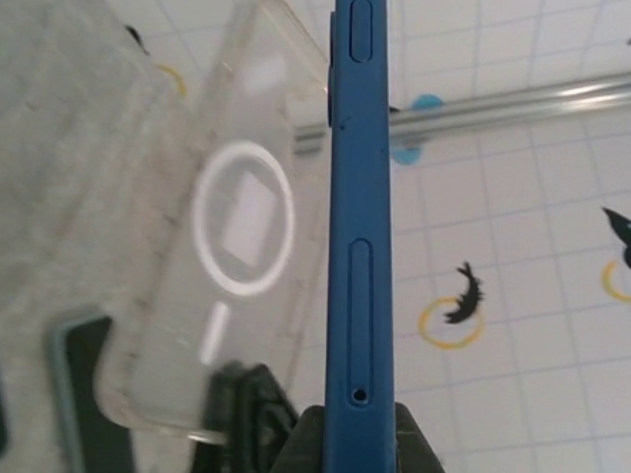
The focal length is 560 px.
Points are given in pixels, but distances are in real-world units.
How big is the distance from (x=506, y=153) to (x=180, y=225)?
2.257ft

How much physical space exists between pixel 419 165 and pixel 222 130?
2.100 feet

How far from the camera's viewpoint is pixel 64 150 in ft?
1.486

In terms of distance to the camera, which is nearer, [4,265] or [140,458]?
[4,265]

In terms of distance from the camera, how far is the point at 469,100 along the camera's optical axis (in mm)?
777

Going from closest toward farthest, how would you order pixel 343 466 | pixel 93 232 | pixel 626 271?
pixel 343 466
pixel 93 232
pixel 626 271

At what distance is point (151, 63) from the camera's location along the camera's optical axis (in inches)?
24.89

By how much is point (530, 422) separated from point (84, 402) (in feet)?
1.638

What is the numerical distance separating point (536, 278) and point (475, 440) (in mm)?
219

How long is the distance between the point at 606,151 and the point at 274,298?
68.9cm

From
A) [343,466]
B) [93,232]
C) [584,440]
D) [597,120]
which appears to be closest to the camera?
[343,466]

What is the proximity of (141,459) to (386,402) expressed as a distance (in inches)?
19.20

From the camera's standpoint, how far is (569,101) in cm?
75.0

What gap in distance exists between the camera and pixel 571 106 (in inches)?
29.62

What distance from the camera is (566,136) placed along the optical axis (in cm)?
76.0

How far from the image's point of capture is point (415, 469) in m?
0.069

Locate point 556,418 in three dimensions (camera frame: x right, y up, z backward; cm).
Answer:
(28.8, -21.7, -64.7)

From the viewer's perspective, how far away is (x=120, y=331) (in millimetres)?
158

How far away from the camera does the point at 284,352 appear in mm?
208

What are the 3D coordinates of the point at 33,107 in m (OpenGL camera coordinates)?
(-0.208, 0.095, -0.424)

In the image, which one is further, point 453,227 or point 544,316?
point 453,227

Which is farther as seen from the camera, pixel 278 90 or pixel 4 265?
pixel 4 265

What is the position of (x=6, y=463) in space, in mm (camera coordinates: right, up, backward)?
(-189, -139, -349)
